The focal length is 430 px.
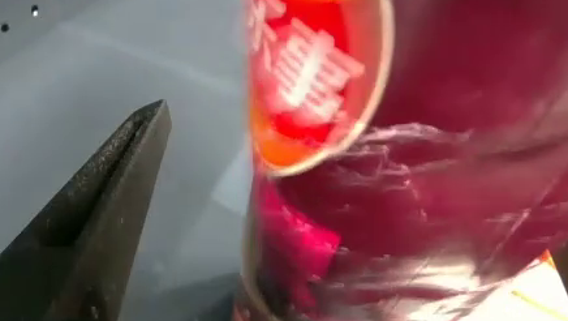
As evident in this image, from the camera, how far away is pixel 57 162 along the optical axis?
0.212m

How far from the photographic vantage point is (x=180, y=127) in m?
0.237

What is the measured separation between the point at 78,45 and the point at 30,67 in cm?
3.1

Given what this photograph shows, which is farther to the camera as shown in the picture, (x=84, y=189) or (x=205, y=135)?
(x=205, y=135)

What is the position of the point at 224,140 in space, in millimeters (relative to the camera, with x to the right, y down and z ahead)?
(-32, -11, 236)

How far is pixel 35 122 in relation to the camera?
0.744 ft

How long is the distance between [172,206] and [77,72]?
0.370 ft

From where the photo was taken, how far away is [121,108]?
0.786ft

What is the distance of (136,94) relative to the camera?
24.8 cm

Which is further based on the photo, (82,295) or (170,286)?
(170,286)

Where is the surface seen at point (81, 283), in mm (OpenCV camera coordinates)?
(-35, 21, 77)

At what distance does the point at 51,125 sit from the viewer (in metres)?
0.226

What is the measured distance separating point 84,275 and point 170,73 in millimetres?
202

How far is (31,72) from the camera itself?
0.821ft

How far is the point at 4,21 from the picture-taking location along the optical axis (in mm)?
263

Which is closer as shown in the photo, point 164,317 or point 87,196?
point 87,196

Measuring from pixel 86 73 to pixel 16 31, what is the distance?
6.4 cm

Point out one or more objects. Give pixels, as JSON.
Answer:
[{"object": "can", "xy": [473, 95]}]
